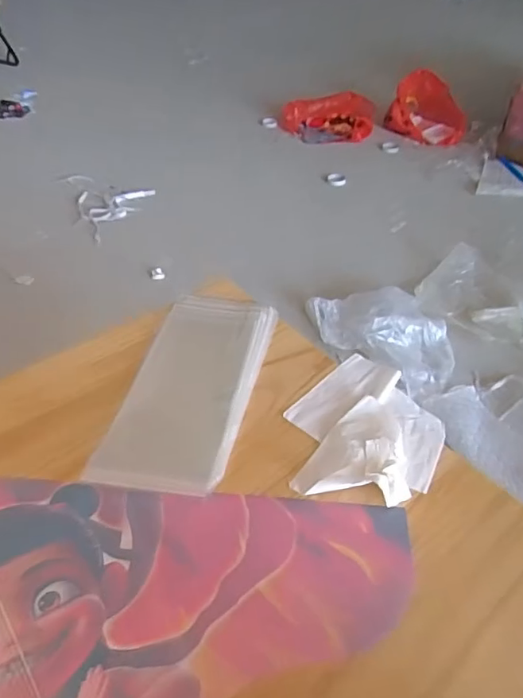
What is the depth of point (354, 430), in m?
0.654
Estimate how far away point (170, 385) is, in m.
0.710
